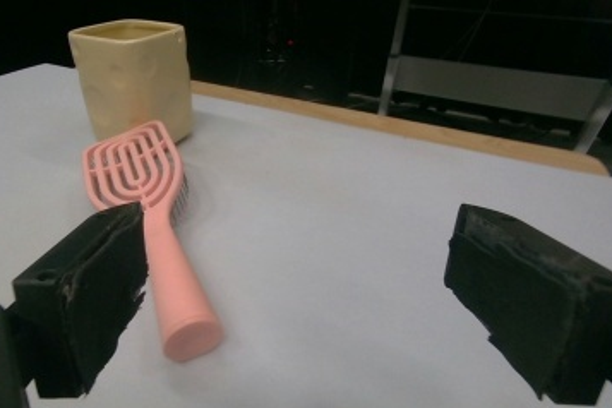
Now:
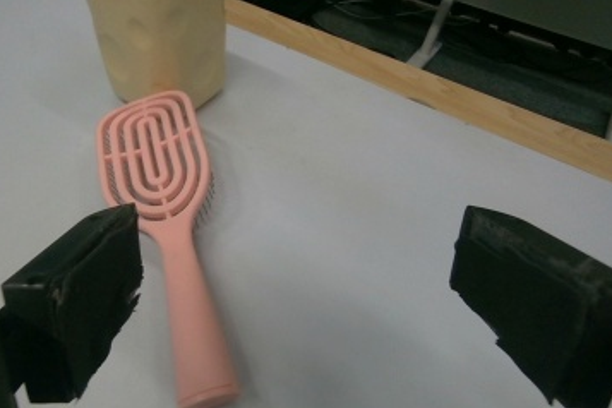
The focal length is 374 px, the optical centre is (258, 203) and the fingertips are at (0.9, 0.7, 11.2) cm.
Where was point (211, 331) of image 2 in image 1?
[191, 281]
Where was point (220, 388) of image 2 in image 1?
[201, 316]
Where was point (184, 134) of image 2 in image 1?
[159, 146]
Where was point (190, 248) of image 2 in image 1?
[169, 227]
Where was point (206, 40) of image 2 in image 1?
[174, 84]
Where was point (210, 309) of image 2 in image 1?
[188, 271]
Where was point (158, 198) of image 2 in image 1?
[138, 194]
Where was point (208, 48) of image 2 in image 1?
[176, 91]
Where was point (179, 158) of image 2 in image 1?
[155, 164]
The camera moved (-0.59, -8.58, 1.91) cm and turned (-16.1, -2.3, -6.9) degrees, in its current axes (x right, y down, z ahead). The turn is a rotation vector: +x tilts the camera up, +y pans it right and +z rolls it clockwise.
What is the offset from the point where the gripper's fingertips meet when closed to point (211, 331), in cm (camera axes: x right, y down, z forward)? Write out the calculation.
Same point in image 1: (191, 281)
Lens distortion: small
Without the rotation = (191, 281) rotated by (16.1, 2.3, 6.9) degrees = (205, 167)
Parallax in y = 167 - 331 = -164 px
Pixels from centre = 167 - 203 = -36 px
Depth = (focal length * move down - pixels from centre * move ahead) / parallax = (374 * (-8.58) - (-36) * 1.91) / (-164) = (-3208.92 - (-68.76)) / (-164) = -3140.16 / (-164) = 19.1 cm
Right of the camera = (x - centre x) * depth / focal length = (211 - 258) * 19.1 / 374 = -2.4 cm
Down from the camera = (y - centre y) * depth / focal length = (331 - 203) * 19.1 / 374 = 6.5 cm
Offset = (right, down, depth) - fingertips = (-2.4, 6.5, 19.1) - (0.9, 0.7, 11.2) = (-3.3, 5.8, 7.9) cm
Between the fingers? no
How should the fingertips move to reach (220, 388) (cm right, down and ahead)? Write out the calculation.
Same point in image 1: (201, 316)
Lens distortion: small
Without the rotation = (201, 316) rotated by (16.1, 2.3, 6.9) degrees = (212, 201)
Parallax in y = 201 - 388 = -187 px
Pixels from centre = 201 - 203 = -2 px
Depth = (focal length * move down - pixels from centre * move ahead) / parallax = (374 * (-8.58) - (-2) * 1.91) / (-187) = (-3208.92 - (-3.82)) / (-187) = -3205.1 / (-187) = 17.1 cm
Right of the camera = (x - centre x) * depth / focal length = (220 - 258) * 17.1 / 374 = -1.7 cm
Down from the camera = (y - centre y) * depth / focal length = (388 - 203) * 17.1 / 374 = 8.5 cm
Offset = (right, down, depth) - fingertips = (-1.7, 8.5, 17.1) - (0.9, 0.7, 11.2) = (-2.6, 7.8, 5.9) cm
Between the fingers? no
